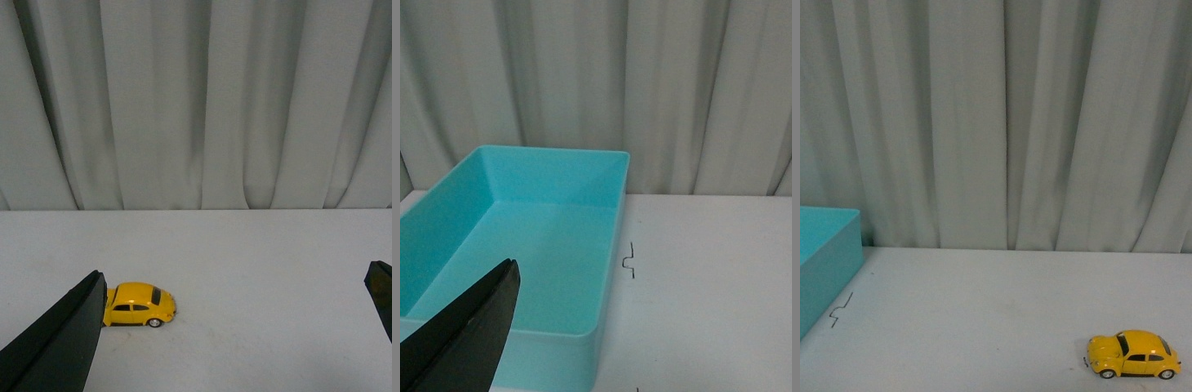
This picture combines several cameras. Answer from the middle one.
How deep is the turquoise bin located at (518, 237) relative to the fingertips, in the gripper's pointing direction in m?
about 0.331 meters
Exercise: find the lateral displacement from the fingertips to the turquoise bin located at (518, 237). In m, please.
0.162 meters left
